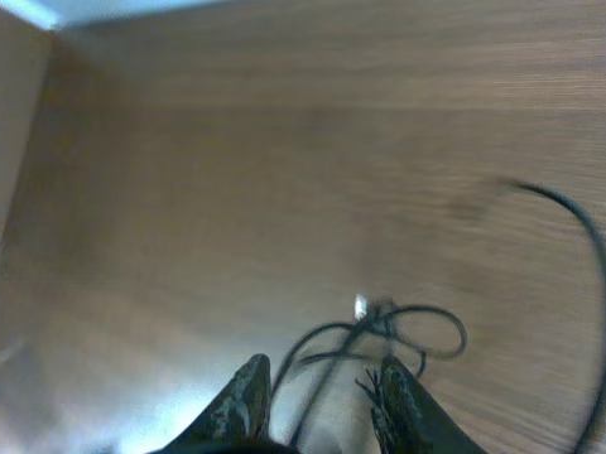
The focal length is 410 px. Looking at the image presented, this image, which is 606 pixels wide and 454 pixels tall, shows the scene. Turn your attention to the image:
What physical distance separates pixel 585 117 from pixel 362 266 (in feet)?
0.722

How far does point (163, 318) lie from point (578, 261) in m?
0.447

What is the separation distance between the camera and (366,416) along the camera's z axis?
14.17 inches

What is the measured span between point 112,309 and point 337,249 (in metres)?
0.348

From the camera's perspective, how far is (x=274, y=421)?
40.9 cm

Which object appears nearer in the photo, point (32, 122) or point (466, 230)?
point (466, 230)

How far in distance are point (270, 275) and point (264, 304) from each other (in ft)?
0.103

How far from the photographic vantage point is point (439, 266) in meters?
0.346

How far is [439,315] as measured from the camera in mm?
340

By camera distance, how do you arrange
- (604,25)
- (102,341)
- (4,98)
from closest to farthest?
(604,25) → (102,341) → (4,98)

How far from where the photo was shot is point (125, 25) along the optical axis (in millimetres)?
672

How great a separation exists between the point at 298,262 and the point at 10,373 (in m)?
0.566

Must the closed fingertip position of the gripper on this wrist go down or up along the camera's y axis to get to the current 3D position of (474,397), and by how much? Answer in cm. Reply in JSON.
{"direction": "down", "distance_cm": 10.1}

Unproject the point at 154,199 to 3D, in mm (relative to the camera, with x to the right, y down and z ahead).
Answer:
(-197, -36, 560)

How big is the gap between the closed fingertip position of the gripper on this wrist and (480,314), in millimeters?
270

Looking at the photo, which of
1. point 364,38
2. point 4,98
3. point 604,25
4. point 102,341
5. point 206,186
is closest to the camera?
point 604,25

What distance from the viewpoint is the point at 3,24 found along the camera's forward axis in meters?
0.729

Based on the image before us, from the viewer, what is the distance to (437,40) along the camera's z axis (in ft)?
1.254

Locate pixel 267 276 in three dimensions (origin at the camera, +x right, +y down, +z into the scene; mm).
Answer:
(-38, 53, 442)

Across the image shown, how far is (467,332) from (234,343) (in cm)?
24.7

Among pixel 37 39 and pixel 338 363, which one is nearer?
pixel 338 363

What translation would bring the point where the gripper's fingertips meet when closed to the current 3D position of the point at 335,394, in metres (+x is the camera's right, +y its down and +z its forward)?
(0.025, 0.121, 0.285)

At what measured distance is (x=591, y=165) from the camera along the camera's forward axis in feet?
0.976

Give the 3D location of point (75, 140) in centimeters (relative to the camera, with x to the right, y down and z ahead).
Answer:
(-37.3, -14.2, 69.3)

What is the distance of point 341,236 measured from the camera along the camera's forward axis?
402 millimetres

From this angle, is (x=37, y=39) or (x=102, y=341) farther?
(x=37, y=39)

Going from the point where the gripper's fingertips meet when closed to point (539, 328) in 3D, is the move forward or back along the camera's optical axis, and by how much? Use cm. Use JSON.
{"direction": "forward", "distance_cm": 20.4}
